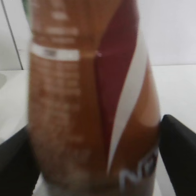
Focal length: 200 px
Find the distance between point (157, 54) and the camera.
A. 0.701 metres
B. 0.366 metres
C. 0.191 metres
B
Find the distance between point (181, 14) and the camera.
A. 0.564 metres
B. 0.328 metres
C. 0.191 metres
B
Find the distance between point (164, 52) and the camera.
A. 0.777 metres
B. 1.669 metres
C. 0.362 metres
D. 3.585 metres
C
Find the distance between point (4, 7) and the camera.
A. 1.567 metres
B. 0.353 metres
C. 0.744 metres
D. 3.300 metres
B
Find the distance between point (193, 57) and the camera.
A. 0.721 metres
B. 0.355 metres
B
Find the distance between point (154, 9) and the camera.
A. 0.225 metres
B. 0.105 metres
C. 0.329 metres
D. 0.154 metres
C
